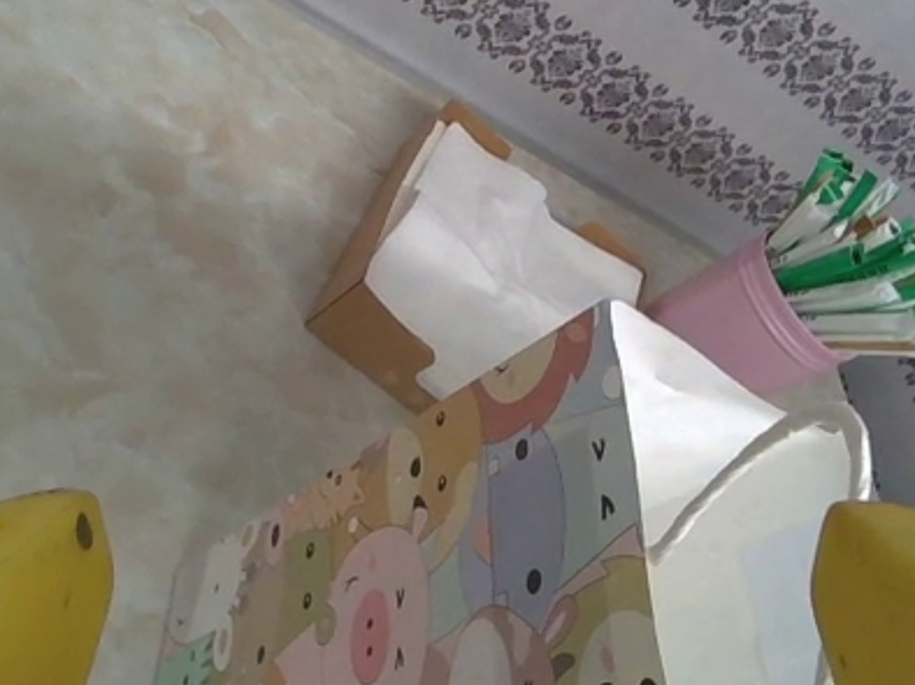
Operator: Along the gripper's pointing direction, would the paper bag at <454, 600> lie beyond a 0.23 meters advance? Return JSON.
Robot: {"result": false}
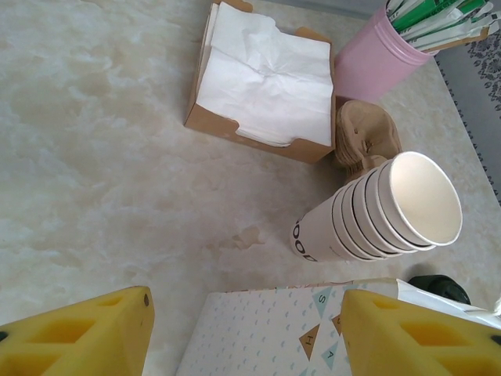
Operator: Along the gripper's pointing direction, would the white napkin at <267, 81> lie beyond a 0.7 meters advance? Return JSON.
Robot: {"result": false}
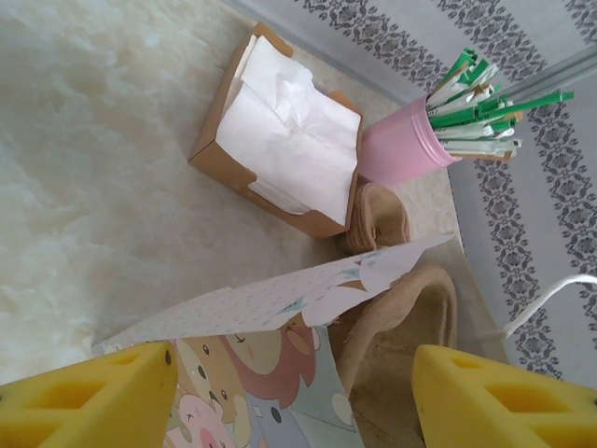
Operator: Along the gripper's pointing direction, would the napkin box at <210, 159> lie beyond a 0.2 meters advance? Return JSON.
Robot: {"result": true}
